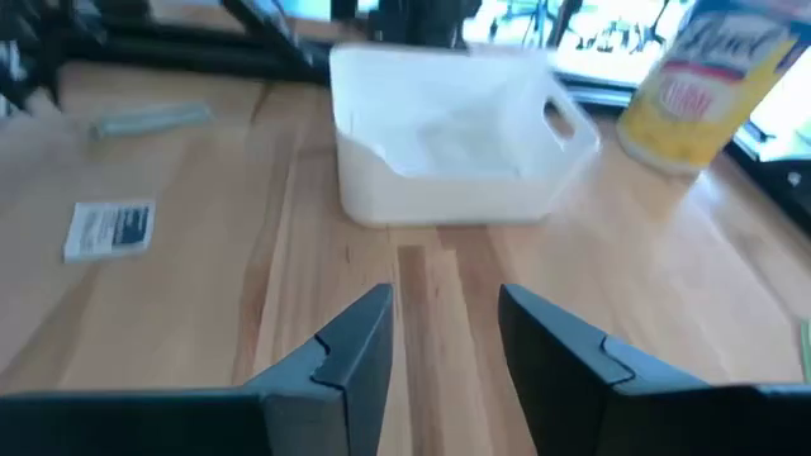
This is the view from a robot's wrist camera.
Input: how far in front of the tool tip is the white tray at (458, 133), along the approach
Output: About 328 millimetres
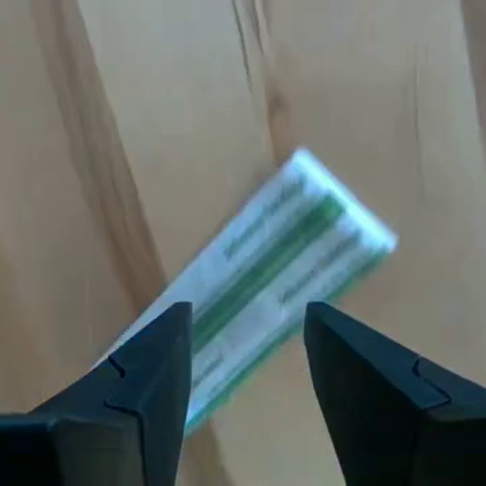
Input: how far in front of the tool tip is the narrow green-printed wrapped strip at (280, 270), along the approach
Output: About 16 millimetres
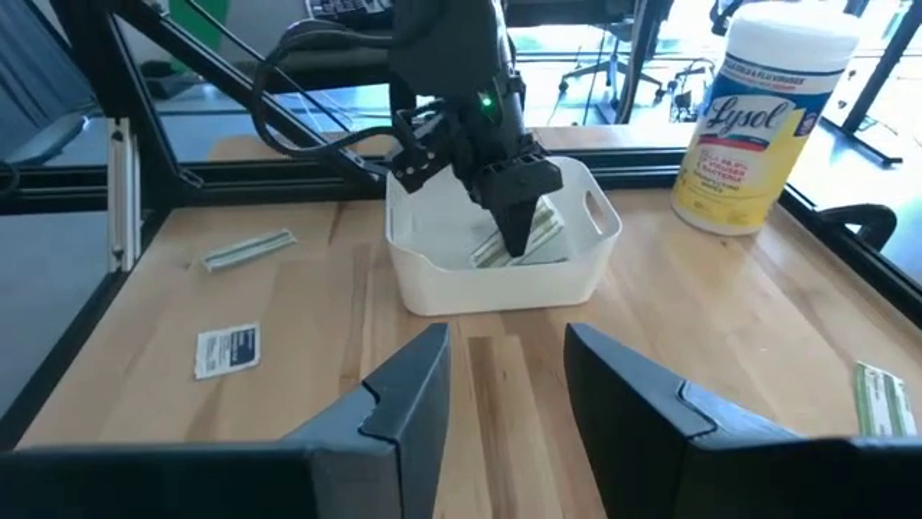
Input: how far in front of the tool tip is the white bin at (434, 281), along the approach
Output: About 253 millimetres
